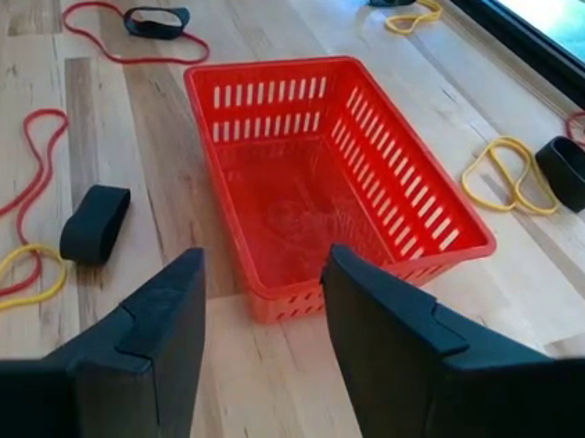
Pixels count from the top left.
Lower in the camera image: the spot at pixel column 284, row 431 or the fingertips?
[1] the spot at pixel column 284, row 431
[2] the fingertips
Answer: 1
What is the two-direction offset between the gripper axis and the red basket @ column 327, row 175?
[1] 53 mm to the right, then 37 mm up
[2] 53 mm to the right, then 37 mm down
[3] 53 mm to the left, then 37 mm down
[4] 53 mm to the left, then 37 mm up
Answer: 2
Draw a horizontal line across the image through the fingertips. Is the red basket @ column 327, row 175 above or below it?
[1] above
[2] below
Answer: 1
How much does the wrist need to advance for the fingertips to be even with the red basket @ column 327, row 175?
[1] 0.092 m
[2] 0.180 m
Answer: 2
